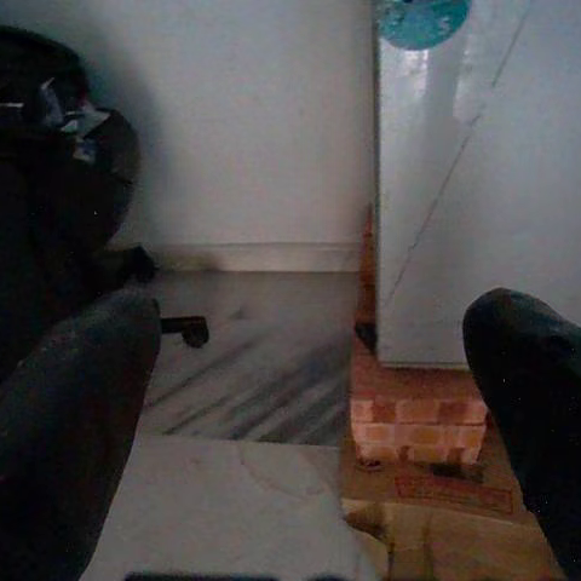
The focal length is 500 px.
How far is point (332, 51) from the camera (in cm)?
88.5
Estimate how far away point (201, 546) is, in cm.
79.7
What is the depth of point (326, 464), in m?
0.860
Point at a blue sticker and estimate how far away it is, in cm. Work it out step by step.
Location: (414, 24)
Opposite edges: (378, 25), (461, 25)
Span in pixels = 461 − 378 = 83 px
Real span ≈ 7.0 cm
Distance = focal length × real span ÷ span in pixels = 500 × 7.0 ÷ 83 = 42.2 cm
